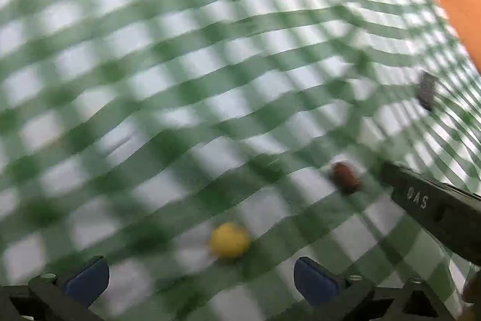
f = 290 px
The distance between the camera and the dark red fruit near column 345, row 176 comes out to 0.243 m.
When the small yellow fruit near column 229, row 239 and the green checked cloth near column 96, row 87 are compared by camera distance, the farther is the green checked cloth.
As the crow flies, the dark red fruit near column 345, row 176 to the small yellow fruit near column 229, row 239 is 0.130 m.
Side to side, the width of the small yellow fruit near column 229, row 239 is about 0.029 m.
